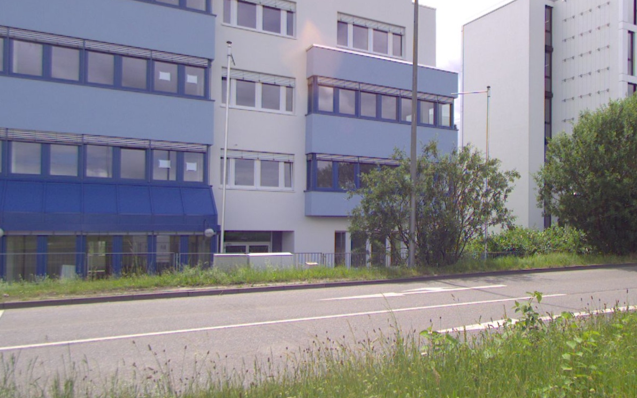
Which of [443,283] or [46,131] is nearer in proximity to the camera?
[443,283]

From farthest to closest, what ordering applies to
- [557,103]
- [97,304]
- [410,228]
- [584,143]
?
[557,103]
[584,143]
[410,228]
[97,304]

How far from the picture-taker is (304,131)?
2636 cm

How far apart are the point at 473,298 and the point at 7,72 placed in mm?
19336

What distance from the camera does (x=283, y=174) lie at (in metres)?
29.1

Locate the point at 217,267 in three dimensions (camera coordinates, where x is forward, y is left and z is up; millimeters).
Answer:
(12581, 2348, -1553)

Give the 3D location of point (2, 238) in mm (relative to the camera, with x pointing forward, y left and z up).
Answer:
(19624, 11116, -1371)

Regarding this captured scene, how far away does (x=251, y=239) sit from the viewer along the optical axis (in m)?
27.1

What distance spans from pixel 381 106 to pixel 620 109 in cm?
1731

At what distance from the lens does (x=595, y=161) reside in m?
17.2

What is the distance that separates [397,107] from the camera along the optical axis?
2808 cm

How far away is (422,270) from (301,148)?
46.5 ft

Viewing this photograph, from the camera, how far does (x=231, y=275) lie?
1171 cm

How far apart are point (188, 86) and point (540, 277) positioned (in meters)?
17.0

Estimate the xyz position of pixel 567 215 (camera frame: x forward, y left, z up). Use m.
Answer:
(18.72, -9.18, -0.60)

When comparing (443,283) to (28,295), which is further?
(443,283)

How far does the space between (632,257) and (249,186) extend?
16.4 meters

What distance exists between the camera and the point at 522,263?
49.2ft

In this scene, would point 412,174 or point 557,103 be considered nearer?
point 412,174

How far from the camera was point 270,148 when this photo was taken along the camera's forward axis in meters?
26.0

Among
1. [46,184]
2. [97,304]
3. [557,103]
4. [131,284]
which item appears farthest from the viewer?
[557,103]

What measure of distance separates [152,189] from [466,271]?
45.9ft

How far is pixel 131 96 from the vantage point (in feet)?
73.9
